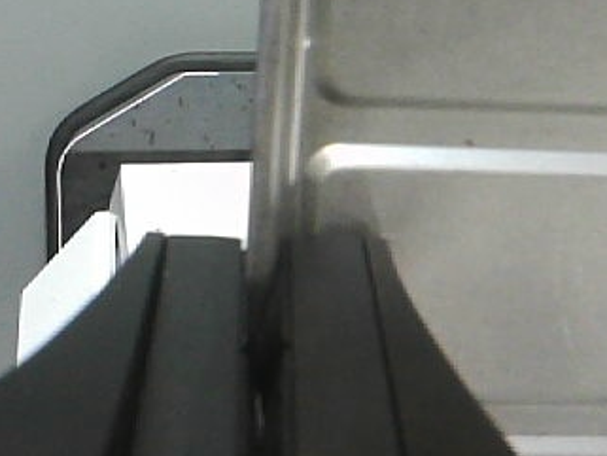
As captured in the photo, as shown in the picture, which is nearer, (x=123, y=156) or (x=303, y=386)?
(x=303, y=386)

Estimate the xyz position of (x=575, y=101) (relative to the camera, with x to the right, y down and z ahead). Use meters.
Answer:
(0.037, -0.018, 0.131)

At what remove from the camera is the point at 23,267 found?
98.2 cm

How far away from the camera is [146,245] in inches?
4.66

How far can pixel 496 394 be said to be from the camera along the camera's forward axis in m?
0.150

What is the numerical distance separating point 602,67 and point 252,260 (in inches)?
2.14

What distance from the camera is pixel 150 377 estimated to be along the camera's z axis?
0.313 ft

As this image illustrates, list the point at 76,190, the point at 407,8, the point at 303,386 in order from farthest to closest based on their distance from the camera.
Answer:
1. the point at 76,190
2. the point at 407,8
3. the point at 303,386

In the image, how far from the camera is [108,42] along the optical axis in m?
0.918

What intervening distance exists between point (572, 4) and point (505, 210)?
30 mm

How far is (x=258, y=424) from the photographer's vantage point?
0.323 ft

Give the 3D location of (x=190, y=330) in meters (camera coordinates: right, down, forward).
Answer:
(-0.012, 0.011, 0.105)

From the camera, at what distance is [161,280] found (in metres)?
0.114

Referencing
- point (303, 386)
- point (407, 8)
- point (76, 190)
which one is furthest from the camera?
point (76, 190)

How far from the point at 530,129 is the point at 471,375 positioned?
4.0 centimetres

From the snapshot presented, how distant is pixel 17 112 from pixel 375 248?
0.857 meters

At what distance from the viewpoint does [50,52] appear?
924mm

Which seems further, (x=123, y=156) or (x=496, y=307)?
(x=123, y=156)

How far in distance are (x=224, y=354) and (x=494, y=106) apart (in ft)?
0.178

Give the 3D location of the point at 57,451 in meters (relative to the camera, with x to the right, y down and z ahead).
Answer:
(-0.019, 0.017, 0.075)

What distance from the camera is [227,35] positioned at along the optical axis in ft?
3.474

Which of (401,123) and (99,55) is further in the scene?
(99,55)
